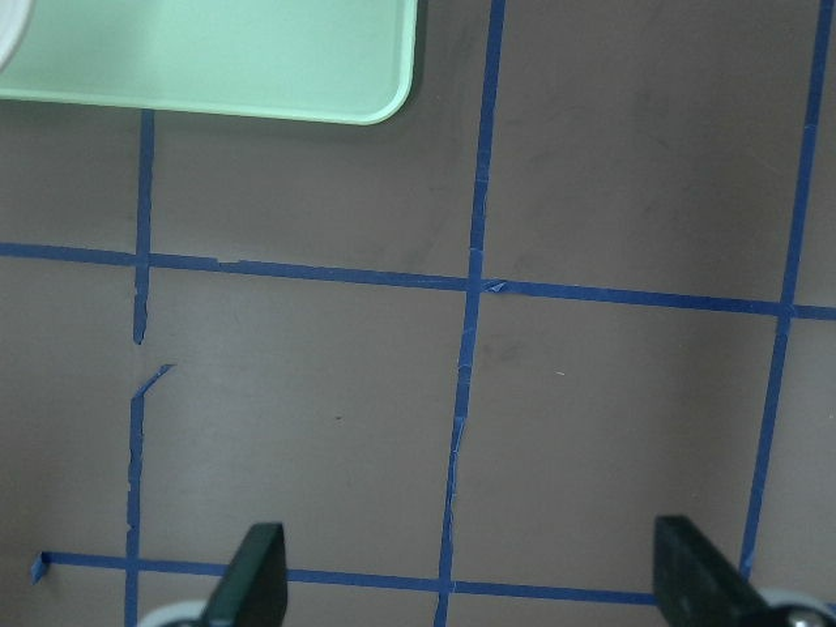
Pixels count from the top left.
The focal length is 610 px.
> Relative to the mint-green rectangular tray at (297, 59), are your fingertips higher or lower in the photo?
lower
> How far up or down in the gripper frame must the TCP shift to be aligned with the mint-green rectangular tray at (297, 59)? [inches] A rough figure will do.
up: 8 in
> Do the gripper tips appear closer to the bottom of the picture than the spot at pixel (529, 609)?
no
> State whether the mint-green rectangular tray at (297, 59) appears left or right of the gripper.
left
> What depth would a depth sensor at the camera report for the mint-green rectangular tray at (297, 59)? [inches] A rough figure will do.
about 17 in
